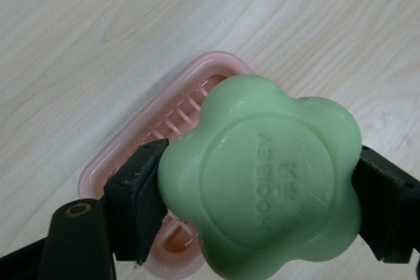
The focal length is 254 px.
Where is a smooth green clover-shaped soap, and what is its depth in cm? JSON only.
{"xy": [259, 180], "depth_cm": 7.3}
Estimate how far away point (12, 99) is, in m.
0.166
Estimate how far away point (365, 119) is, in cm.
18.8
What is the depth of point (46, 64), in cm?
16.9
